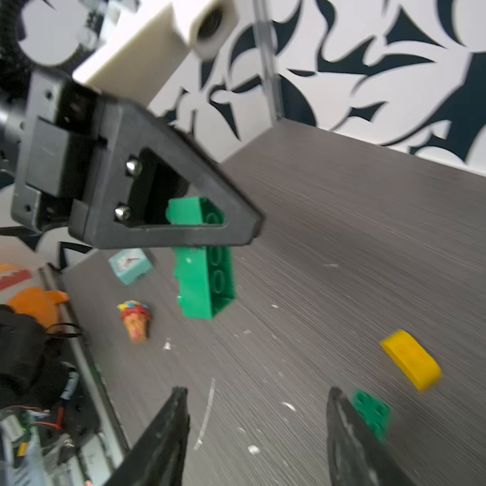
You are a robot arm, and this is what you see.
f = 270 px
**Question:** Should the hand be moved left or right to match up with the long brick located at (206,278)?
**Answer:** left

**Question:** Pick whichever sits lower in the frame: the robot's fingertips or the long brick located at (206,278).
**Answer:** the robot's fingertips

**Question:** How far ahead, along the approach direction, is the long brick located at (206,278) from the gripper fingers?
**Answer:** 5.5 centimetres

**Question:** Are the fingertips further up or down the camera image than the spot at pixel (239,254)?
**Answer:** down

